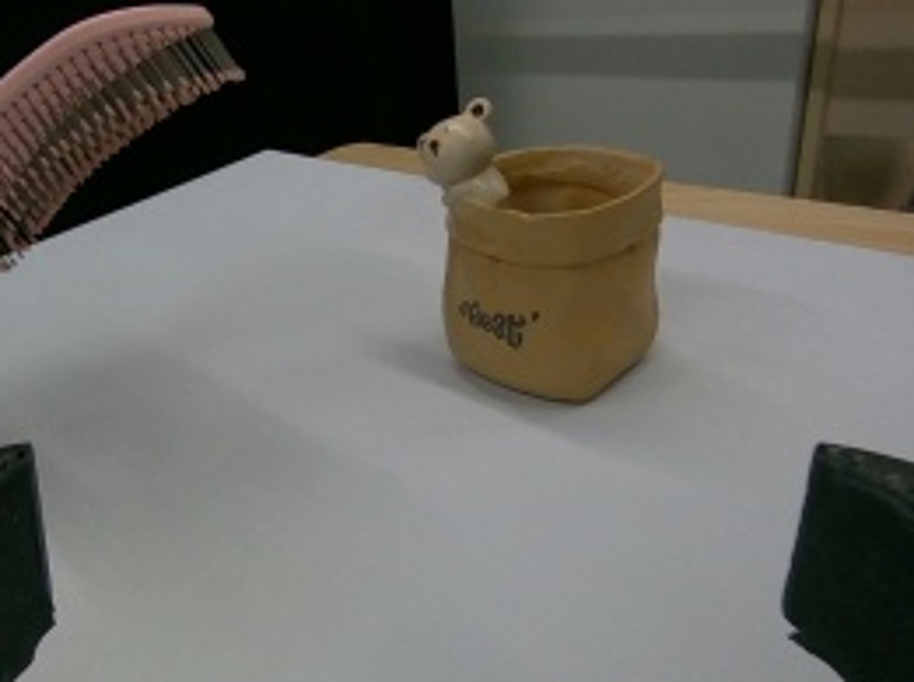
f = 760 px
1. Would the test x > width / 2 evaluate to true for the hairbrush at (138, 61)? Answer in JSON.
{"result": "no"}
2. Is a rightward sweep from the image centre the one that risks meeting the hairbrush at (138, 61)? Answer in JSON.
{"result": "no"}
